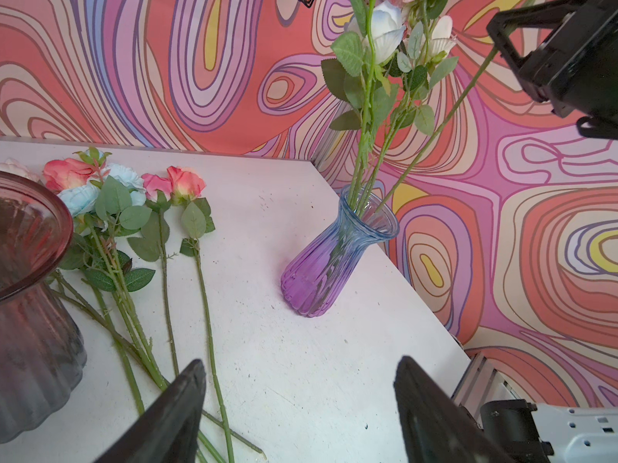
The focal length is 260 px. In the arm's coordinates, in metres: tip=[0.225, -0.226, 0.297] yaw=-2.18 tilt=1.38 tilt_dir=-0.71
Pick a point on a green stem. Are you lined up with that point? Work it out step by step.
Green stem: at (197, 254)
Spot straight below the gripper: below the picture
Offset right in the picture ≈ -0.048 m
Offset up in the picture ≈ 0.276 m
Picture right, in the arm's axes = (cos(yaw), sin(yaw)) = (cos(-2.18), sin(-2.18)) = (-0.572, -0.820)
Picture up, in the arm's axes = (-sin(yaw), cos(yaw)) = (0.820, -0.572)
Move = offset right × picture right + offset up × picture up = -0.048 × (-0.572, -0.820) + 0.276 × (0.820, -0.572) = (0.254, -0.119) m
Goal = tip + move = (0.225, -0.226) + (0.254, -0.119) = (0.479, -0.345) m
Length of the move = √(0.254² + (-0.119)²) = 0.280 m
Lined up (within 0.02 m)? 0.280 ≥ 0.02, so no
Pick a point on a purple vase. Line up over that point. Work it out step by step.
Purple vase: at (315, 275)
Spot straight below the gripper: below the picture
Offset right in the picture ≈ 0.133 m
Offset up in the picture ≈ 0.239 m
Picture right, in the arm's axes = (cos(yaw), sin(yaw)) = (cos(-2.18), sin(-2.18)) = (-0.572, -0.820)
Picture up, in the arm's axes = (-sin(yaw), cos(yaw)) = (0.820, -0.572)
Move = offset right × picture right + offset up × picture up = 0.133 × (-0.572, -0.820) + 0.239 × (0.820, -0.572) = (0.120, -0.246) m
Goal = tip + move = (0.225, -0.226) + (0.120, -0.246) = (0.345, -0.472) m
Length of the move = √(0.120² + (-0.246)²) = 0.274 m
Lined up to begin with (within 0.02 m)? 0.274 ≥ 0.02, so no
